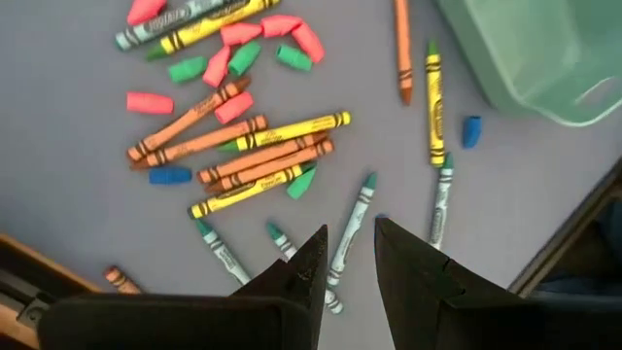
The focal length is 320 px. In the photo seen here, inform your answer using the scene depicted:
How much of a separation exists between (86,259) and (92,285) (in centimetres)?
1.9

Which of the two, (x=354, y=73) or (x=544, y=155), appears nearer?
(x=354, y=73)

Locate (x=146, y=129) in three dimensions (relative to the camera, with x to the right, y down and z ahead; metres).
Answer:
(-0.107, -0.031, 0.201)

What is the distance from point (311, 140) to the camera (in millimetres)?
215

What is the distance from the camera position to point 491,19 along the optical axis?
0.741 ft

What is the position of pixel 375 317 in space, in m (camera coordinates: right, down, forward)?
(0.051, 0.115, 0.260)

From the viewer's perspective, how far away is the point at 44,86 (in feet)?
0.611

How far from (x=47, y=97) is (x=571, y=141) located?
15.16 inches

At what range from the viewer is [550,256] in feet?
0.923

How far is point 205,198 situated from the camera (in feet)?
0.706

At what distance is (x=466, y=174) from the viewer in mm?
249

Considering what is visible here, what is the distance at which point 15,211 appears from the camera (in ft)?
0.644

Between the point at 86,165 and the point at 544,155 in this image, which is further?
the point at 544,155

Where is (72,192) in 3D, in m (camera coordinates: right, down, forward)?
(-0.155, 0.009, 0.200)

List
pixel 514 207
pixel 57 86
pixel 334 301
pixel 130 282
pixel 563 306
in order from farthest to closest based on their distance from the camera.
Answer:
pixel 514 207
pixel 334 301
pixel 130 282
pixel 57 86
pixel 563 306

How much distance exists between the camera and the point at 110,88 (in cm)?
19.3

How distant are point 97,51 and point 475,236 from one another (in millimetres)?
304

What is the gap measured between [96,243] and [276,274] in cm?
19.9

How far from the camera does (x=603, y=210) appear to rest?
0.279 m

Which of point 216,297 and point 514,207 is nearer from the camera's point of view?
point 216,297

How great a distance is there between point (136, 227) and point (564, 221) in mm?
349

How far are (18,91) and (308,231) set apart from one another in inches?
7.87

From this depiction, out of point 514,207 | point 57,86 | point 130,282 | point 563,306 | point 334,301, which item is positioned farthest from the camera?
point 514,207
